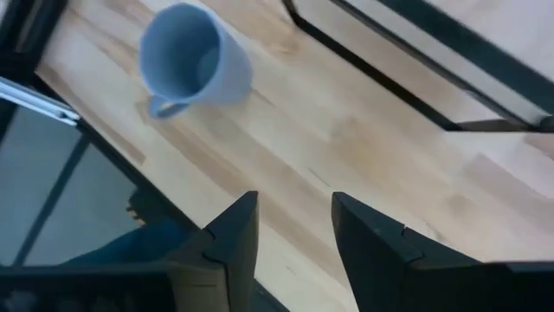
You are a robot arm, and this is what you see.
Operator: Would the point at (189, 35) be farther from the viewpoint than the point at (34, 211)?
A) Yes
B) No
Robot: B)
Operator: Okay, the point at (428, 163) versus the point at (232, 139): which one's closer to the camera?
A) the point at (232, 139)
B) the point at (428, 163)
Robot: B)
Operator: How far does the point at (331, 289) lie from the point of view of this shot?
A) 334mm
B) 524mm
C) 213mm
Robot: A)
Operator: In three-dimensional space, how far apart are the point at (428, 163) and the point at (195, 220)?
A) 532mm
B) 1758mm
C) 967mm
D) 293mm
Robot: D)
Operator: Estimate the camera's range to the point at (452, 218).
A) 81mm
B) 153mm
C) 291mm
D) 554mm
Robot: C)
